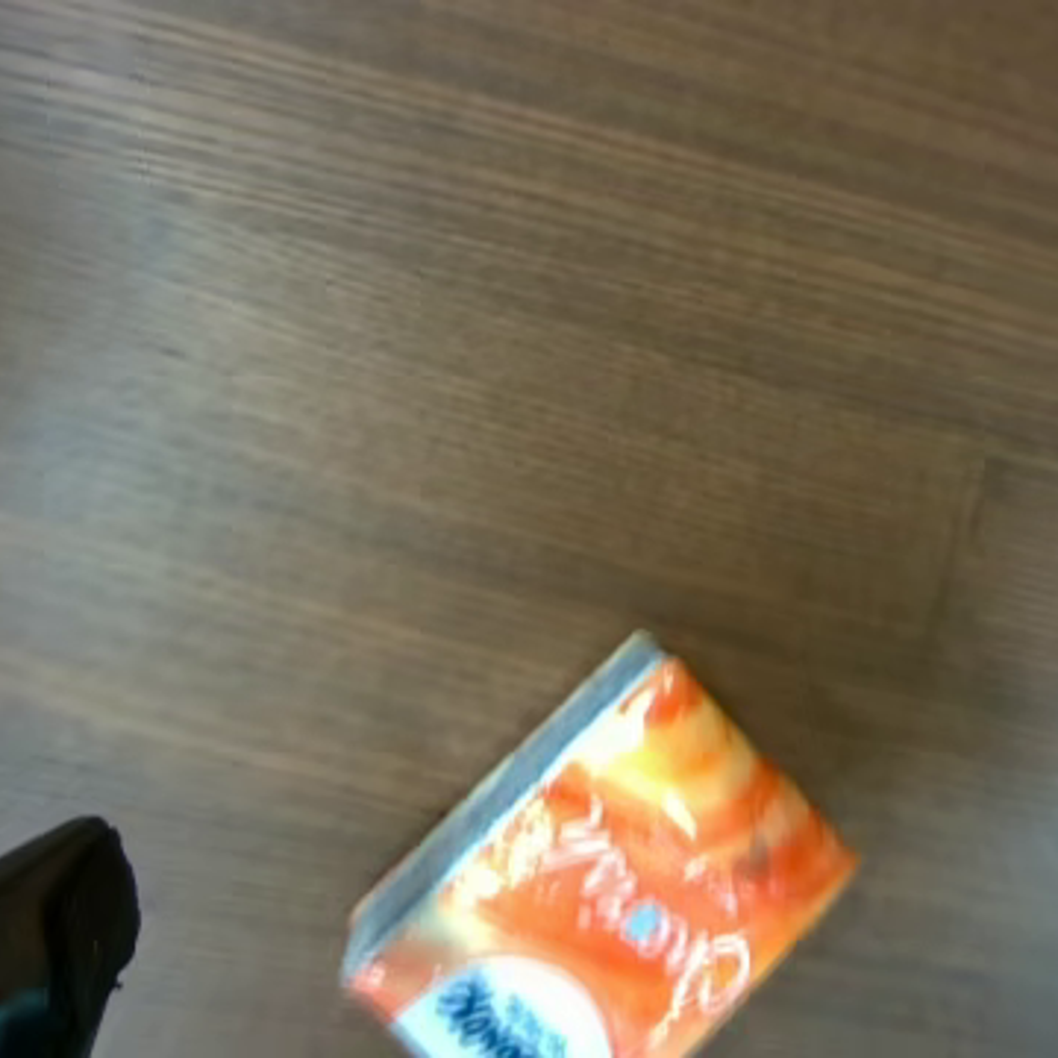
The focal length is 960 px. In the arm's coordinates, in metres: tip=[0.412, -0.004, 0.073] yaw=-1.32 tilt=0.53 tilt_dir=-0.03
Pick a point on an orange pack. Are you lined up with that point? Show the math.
Orange pack: pixel (612, 891)
Where the gripper would land: (548, 761)
Error right in the picture ≈ 0.010 m
Error up in the picture ≈ -0.020 m
Picture right, in the arm's axes = (cos(yaw), sin(yaw)) = (cos(-1.32), sin(-1.32)) = (0.248, -0.969)
Picture up, in the arm's axes = (-sin(yaw), cos(yaw)) = (0.969, 0.248)
Move = error right · picture right + error up · picture up = 0.010 · (0.248, -0.969) + (-0.020) · (0.969, 0.248) = (-0.017, -0.015) m
Goal = tip + move = (0.412, -0.004) + (-0.017, -0.015) = (0.395, -0.019) m
Distance to move = √((-0.017)² + (-0.015)²) = 0.023 m
Lined up (within 0.02 m)? 0.023 ≥ 0.02, so no
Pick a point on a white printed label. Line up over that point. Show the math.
White printed label: pixel (506, 1012)
Where the gripper would land: (548, 761)
Error right in the picture ≈ -0.007 m
Error up in the picture ≈ -0.038 m
Picture right, in the arm's axes = (cos(yaw), sin(yaw)) = (cos(-1.32), sin(-1.32)) = (0.248, -0.969)
Picture up, in the arm's axes = (-sin(yaw), cos(yaw)) = (0.969, 0.248)
Move = error right · picture right + error up · picture up = -0.007 · (0.248, -0.969) + (-0.038) · (0.969, 0.248) = (-0.039, -0.003) m
Goal = tip + move = (0.412, -0.004) + (-0.039, -0.003) = (0.373, -0.007) m
Distance to move = √((-0.039)² + (-0.003)²) = 0.039 m
Lined up already (within 0.02 m)? 0.039 ≥ 0.02, so no
